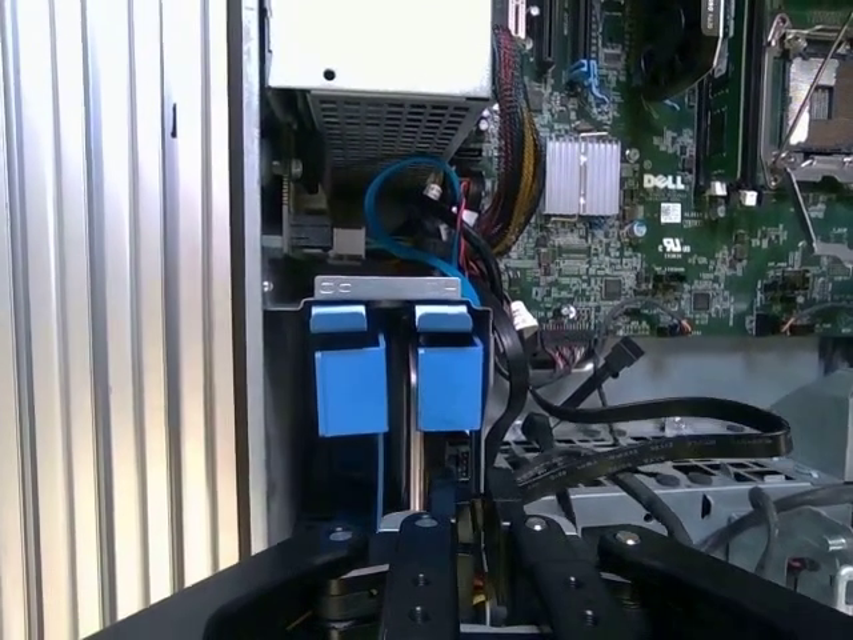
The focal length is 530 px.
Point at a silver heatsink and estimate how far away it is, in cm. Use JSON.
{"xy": [584, 166], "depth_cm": 29.4}
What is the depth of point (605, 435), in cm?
31.8
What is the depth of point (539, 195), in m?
0.231
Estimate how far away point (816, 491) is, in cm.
21.0
